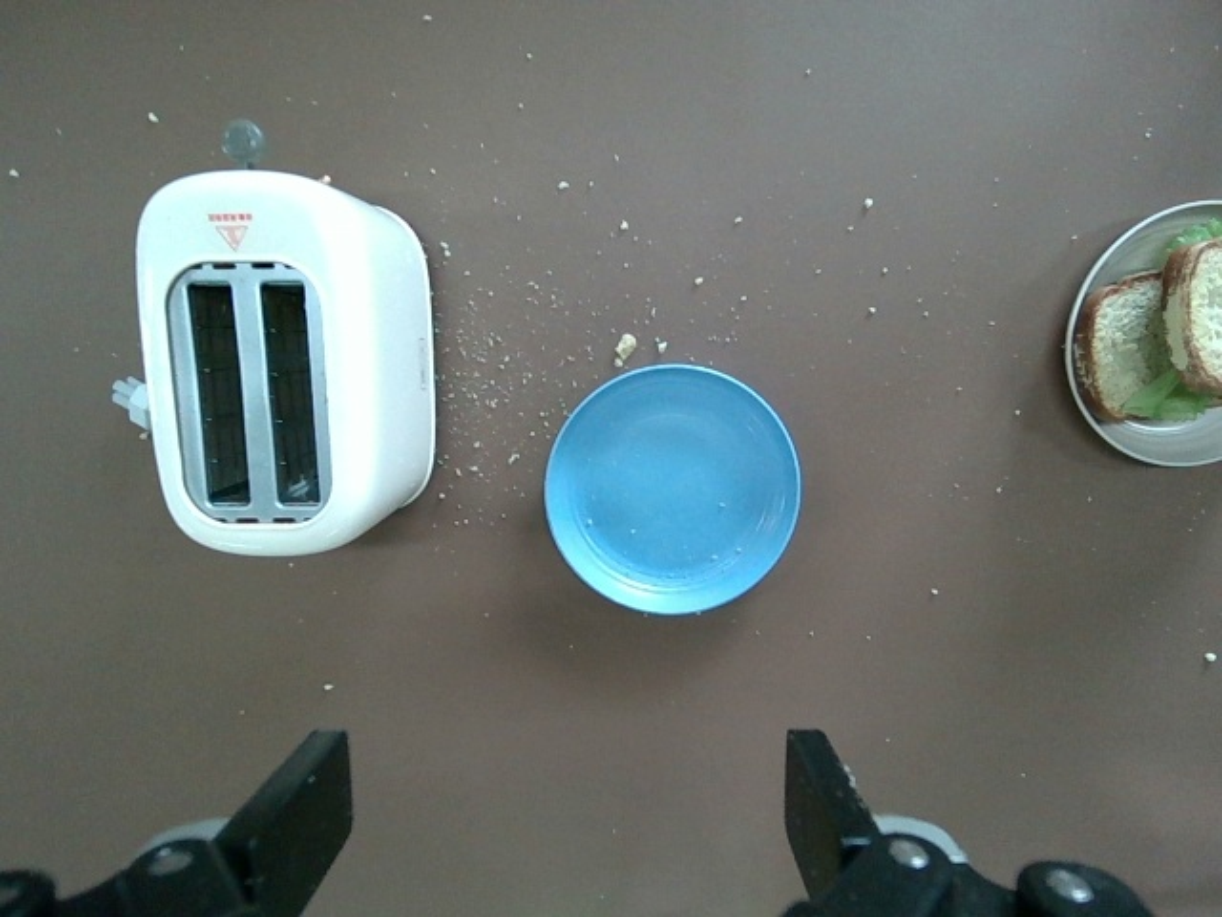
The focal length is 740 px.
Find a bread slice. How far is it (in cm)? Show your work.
Position in the image: (1121, 354)
Endpoints: (1114, 285), (1127, 399)
Apparent size = sqrt((1127 - 1114)**2 + (399 - 285)**2) = 115 px
True size ~ 8.5 cm
Depth = focal length * true size / apparent size = 740 * 8.5 / 115 = 54.7 cm
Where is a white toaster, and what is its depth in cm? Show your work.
Position in the image: (287, 310)
Endpoints: (273, 172), (273, 554)
Apparent size = 554 - 172 = 382 px
True size ~ 21.6 cm
Depth = focal length * true size / apparent size = 740 * 21.6 / 382 = 41.8 cm
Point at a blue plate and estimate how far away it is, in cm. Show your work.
Position in the image: (673, 488)
Endpoints: (545, 490), (799, 490)
Apparent size = 799 - 545 = 254 px
True size ~ 19.7 cm
Depth = focal length * true size / apparent size = 740 * 19.7 / 254 = 57.4 cm
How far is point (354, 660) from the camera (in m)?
0.622
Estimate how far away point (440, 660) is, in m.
0.623
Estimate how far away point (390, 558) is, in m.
0.606
